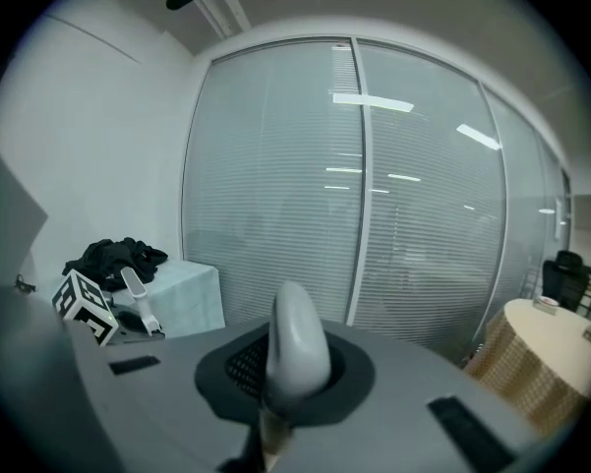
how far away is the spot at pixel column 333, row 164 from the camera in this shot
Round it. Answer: 67 cm or so.
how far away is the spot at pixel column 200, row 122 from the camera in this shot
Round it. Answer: 76 cm or so.
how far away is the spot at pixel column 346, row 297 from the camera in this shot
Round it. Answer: 72 cm or so.
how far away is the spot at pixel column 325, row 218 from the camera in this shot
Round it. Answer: 70 cm or so.
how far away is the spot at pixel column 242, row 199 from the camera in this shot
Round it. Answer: 76 cm or so.
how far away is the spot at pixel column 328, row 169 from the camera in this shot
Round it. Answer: 67 cm or so.
